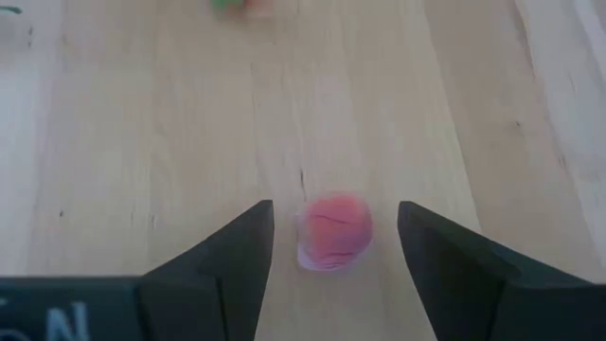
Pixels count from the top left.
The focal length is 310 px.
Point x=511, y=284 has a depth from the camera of six centimetres.
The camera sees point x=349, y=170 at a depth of fourteen centimetres.
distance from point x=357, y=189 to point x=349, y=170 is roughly one centimetre
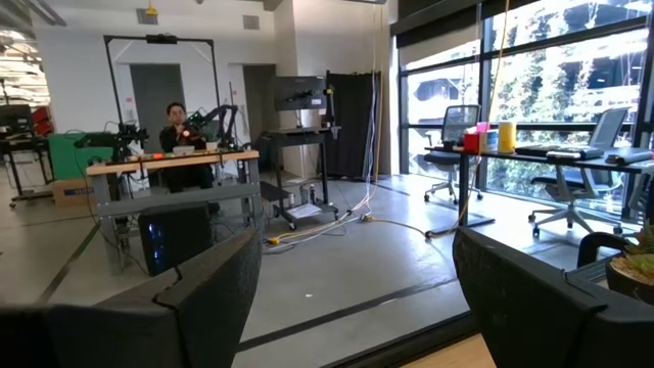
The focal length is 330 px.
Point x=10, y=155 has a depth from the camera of three hundred eighty centimetres.
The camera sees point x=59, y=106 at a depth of three hundred seventy-nine centimetres.
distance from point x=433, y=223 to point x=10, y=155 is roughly four hundred seventy-five centimetres
